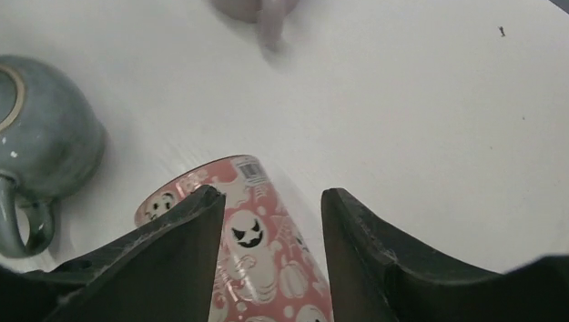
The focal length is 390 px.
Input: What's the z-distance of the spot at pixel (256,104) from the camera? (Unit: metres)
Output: About 0.331 m from the camera.
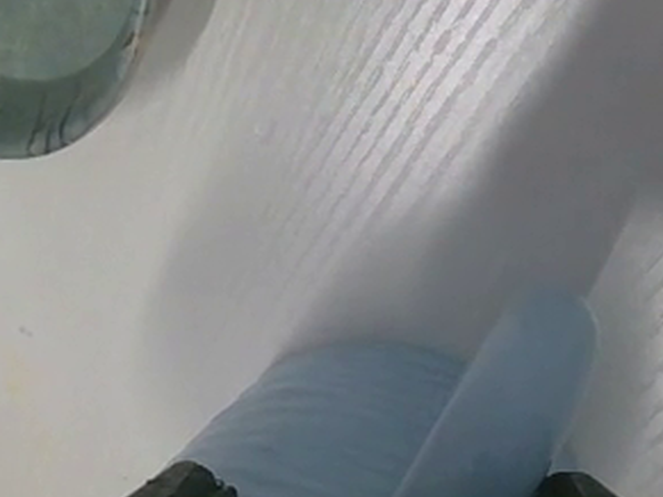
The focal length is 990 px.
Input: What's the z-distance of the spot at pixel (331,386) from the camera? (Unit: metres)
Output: About 0.199 m from the camera.
